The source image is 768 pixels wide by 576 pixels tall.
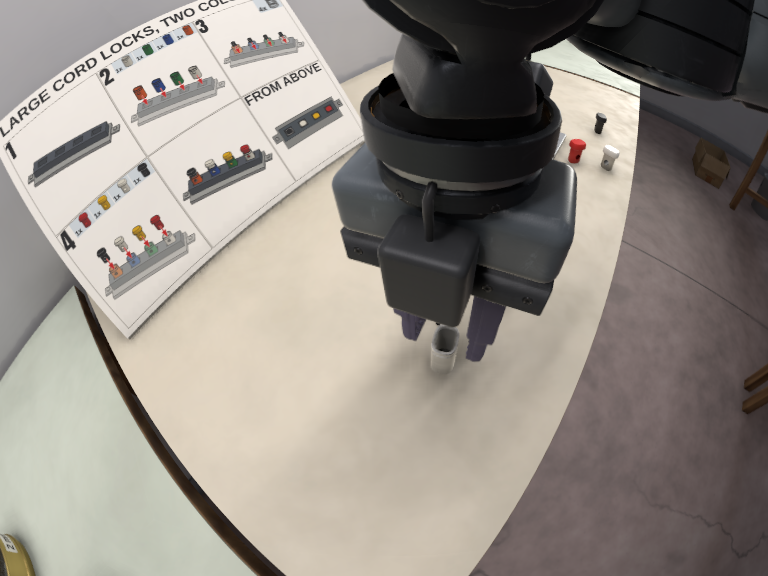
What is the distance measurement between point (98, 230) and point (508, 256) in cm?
37.9

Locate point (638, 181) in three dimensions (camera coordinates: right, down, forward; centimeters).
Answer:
(150.1, -62.8, 155.7)

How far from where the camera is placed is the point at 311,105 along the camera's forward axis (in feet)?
1.335

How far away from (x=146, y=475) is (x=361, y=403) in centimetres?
20.6

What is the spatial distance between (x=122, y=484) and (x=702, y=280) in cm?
197.5

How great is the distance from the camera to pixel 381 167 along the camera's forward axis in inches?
4.47

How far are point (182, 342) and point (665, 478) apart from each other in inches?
51.55

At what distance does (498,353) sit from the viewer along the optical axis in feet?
0.848

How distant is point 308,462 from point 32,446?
0.376 meters

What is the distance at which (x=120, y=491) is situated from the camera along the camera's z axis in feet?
0.668

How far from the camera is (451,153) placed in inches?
3.33

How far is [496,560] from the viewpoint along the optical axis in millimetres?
692

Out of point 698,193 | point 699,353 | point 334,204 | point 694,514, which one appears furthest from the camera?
point 698,193

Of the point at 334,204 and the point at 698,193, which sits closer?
the point at 334,204

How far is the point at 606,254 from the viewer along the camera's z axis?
1.000 ft

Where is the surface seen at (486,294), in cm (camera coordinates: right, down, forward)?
(4.4, 0.3, 14.1)

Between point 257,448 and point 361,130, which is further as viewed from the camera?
point 361,130

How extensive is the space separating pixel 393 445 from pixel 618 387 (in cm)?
108.2

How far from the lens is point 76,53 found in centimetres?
24.2

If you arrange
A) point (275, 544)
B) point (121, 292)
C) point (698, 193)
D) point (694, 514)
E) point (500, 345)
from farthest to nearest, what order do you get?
point (698, 193), point (694, 514), point (121, 292), point (500, 345), point (275, 544)

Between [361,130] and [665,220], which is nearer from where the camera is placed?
[361,130]

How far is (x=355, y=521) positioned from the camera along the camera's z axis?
19.4 centimetres

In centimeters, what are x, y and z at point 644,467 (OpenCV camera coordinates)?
(82.7, 57.0, 75.6)
